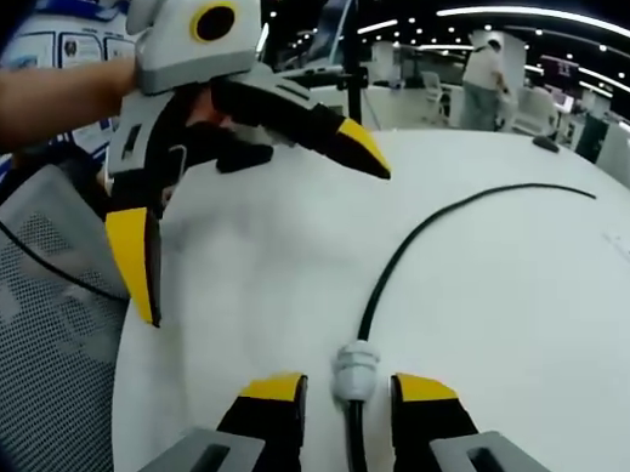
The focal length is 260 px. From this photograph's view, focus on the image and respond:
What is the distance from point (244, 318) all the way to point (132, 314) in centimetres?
10.8

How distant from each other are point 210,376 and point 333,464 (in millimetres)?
86

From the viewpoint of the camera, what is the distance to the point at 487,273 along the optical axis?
17.0cm

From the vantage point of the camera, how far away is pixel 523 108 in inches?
77.18

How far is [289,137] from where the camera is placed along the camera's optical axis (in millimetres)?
171

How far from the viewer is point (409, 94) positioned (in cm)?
424.1

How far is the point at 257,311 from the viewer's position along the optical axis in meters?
0.167

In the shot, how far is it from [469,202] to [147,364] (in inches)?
13.58

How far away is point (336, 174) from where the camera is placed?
34.1cm

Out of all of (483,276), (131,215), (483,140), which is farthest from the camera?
(483,140)

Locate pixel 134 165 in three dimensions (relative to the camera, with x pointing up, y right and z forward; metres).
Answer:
(0.035, -0.088, 0.098)

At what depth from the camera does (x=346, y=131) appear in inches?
6.12

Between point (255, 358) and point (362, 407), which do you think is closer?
point (362, 407)

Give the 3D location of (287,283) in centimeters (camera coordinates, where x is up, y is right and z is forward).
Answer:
(-3.5, -2.1, 18.6)

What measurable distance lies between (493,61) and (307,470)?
3.602m

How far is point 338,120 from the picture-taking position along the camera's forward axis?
0.158 meters

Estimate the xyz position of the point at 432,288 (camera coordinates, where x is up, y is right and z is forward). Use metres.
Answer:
(-0.037, 0.084, 0.167)

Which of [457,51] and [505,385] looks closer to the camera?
[505,385]

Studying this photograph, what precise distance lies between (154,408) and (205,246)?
0.158 m

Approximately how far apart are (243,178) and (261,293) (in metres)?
0.232

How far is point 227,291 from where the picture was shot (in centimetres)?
18.4

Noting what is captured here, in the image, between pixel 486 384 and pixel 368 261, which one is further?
pixel 368 261

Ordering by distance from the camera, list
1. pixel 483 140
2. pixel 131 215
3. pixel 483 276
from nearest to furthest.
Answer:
pixel 131 215
pixel 483 276
pixel 483 140
